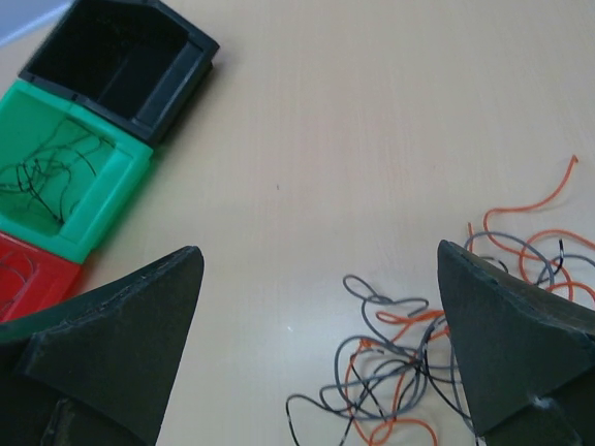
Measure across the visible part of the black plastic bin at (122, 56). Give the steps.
Physical size ≈ 11.8 cm
Opposite edges: (89, 108), (162, 3)
Apparent size = √((162 − 89)² + (108 − 3)²) = 128 px
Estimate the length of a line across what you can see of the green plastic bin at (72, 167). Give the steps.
Physical size ≈ 12.2 cm
Opposite edges: (26, 240), (85, 109)
Apparent size = √((85 − 26)² + (240 − 109)²) = 144 px
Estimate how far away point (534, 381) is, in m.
0.078
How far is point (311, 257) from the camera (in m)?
0.304
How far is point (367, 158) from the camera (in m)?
0.317
